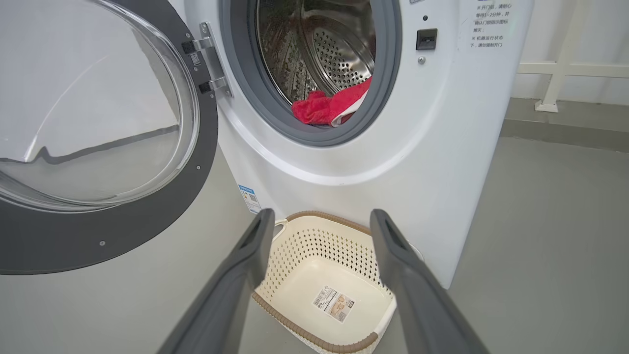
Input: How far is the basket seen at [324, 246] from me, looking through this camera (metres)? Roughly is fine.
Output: About 0.58 m.
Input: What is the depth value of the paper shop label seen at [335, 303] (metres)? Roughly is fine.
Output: 0.50 m or so.
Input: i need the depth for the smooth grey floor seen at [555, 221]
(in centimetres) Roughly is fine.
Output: That's 55 cm.
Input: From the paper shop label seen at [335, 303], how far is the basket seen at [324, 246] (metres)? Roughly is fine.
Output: ~0.13 m
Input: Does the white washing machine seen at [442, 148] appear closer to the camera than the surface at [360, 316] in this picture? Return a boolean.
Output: True
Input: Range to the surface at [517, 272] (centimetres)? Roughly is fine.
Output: Looks like 48 cm.
